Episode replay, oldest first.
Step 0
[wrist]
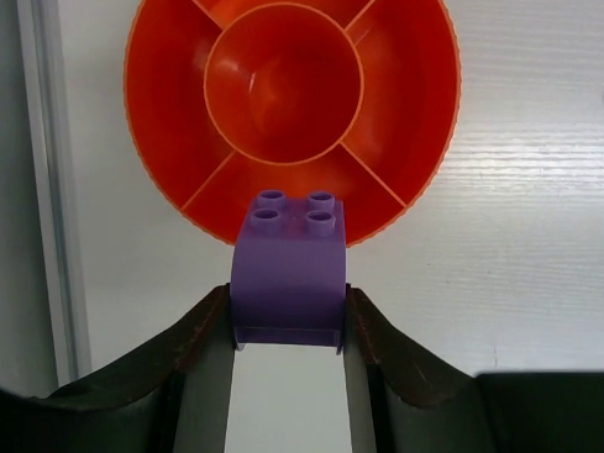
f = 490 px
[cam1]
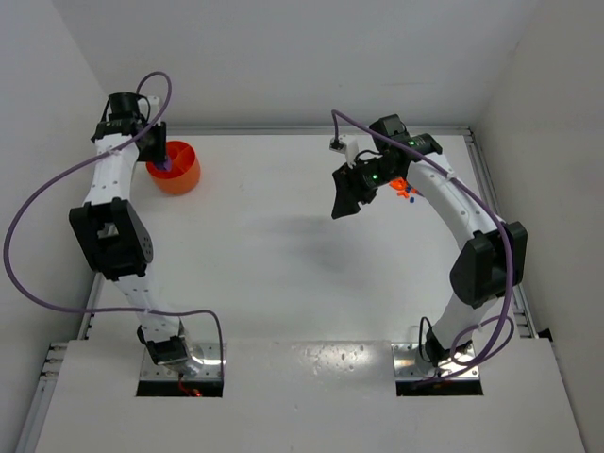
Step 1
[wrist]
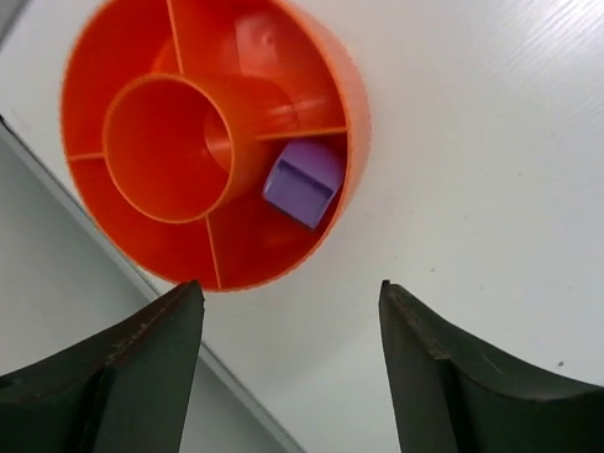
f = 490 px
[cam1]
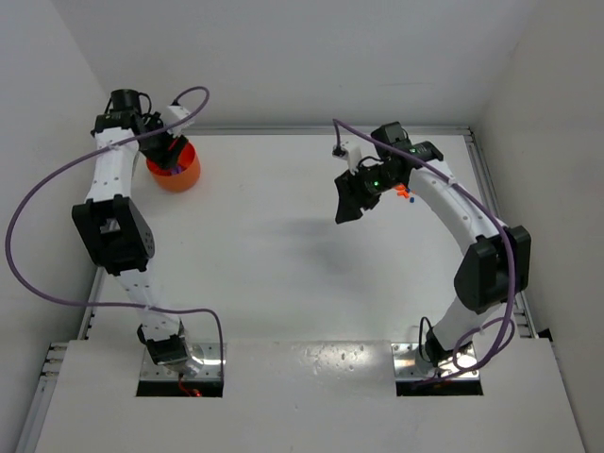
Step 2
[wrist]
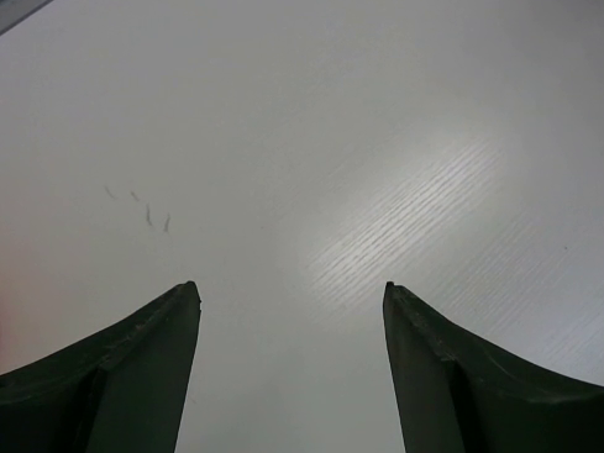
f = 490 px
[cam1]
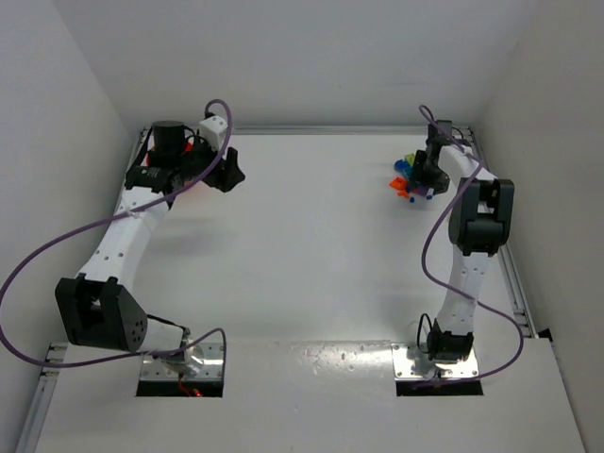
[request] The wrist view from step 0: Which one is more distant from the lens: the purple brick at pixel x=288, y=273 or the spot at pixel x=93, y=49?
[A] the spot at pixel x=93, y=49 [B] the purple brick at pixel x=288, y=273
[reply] A
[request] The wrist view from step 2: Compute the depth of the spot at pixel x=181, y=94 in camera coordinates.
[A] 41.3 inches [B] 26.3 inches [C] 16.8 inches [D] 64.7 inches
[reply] C
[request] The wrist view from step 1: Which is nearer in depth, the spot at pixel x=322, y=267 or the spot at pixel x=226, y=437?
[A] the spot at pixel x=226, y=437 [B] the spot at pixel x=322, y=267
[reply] B
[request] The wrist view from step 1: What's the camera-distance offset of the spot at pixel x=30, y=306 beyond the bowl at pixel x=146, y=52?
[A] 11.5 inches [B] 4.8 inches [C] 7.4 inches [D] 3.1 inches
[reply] B
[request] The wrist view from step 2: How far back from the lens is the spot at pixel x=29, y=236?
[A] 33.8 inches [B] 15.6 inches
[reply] B
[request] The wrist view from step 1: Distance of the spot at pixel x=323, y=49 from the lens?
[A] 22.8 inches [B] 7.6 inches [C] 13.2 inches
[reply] B
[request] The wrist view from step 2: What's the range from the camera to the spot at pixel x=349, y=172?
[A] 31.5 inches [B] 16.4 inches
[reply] B
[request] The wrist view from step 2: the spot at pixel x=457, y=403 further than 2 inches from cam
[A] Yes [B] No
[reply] A
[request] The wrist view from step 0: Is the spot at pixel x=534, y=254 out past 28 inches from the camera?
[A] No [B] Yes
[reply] A
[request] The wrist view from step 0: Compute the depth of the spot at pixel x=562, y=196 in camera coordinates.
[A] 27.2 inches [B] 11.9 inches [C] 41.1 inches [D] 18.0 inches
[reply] B
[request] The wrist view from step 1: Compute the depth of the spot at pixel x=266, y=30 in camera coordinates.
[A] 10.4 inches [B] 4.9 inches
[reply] A
